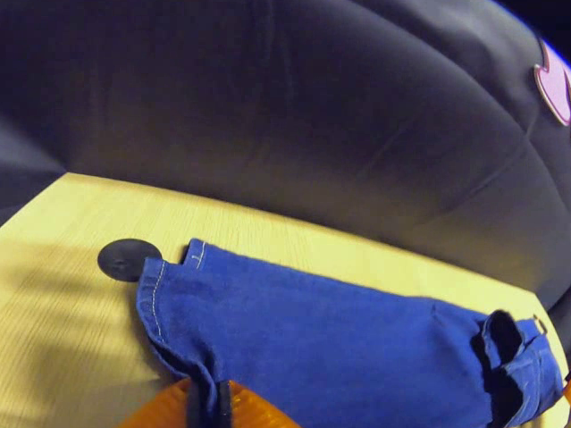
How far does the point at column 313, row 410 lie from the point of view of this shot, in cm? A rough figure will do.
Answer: 14 centimetres.
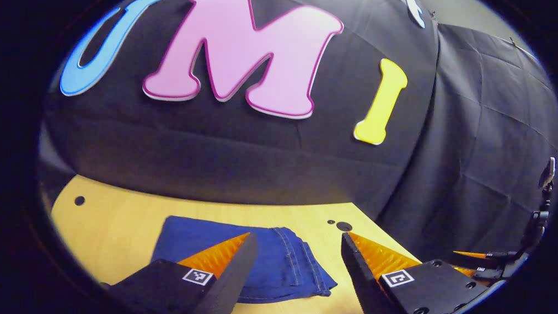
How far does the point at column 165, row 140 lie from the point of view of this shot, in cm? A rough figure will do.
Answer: 33 centimetres.
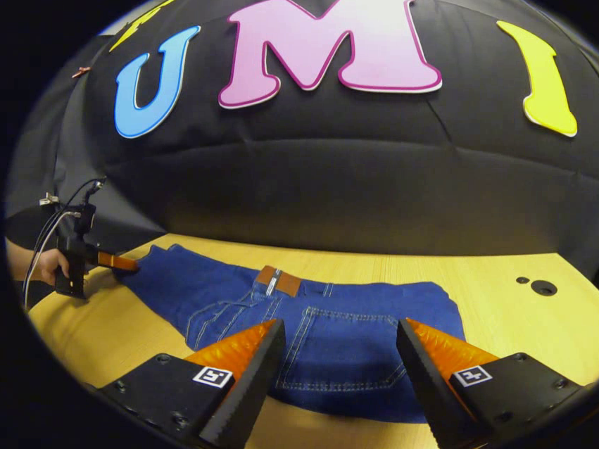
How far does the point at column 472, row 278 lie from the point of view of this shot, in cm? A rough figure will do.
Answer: 29 centimetres.
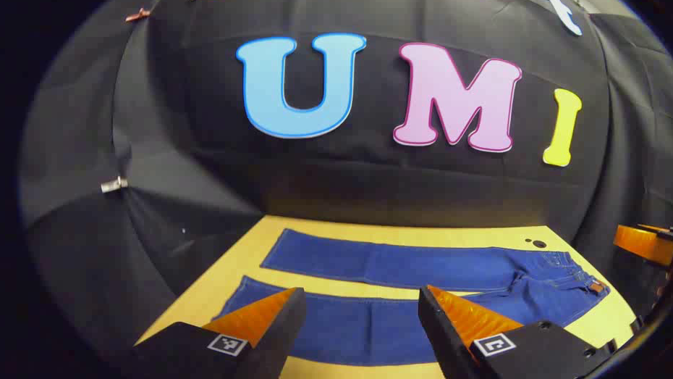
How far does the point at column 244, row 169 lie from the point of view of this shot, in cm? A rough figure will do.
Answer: 70 centimetres.
